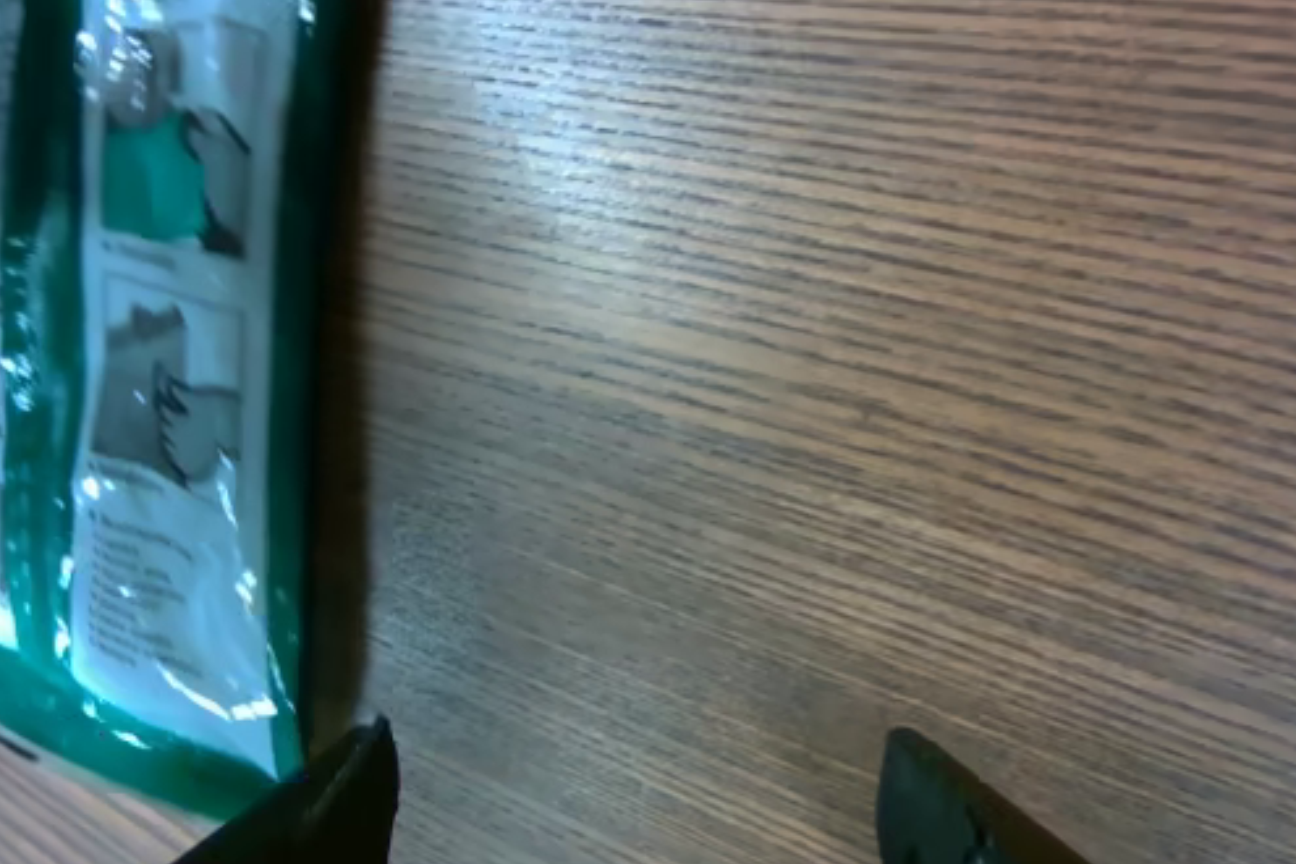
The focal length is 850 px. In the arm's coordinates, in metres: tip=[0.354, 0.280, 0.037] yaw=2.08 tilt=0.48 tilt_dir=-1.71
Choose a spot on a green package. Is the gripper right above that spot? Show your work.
Green package: at (100, 535)
Spot straight below the gripper: (750, 631)
Gap right in the image ≈ -0.137 m
Gap up in the image ≈ 0.005 m
Image right, in the arm's axes = (cos(yaw), sin(yaw)) = (cos(2.08), sin(2.08)) = (-0.487, 0.873)
Image up, in the arm's axes = (-sin(yaw), cos(yaw)) = (-0.873, -0.487)
Move = gap right · image right + gap up · image up = -0.137 · (-0.487, 0.873) + 0.005 · (-0.873, -0.487) = (0.062, -0.122) m
Target = tip + move = (0.354, 0.280) + (0.062, -0.122) = (0.416, 0.158) m
Length of the move = √(0.062² + (-0.122)²) = 0.137 m
Lined up (within 0.02 m)? 0.137 ≥ 0.02, so no
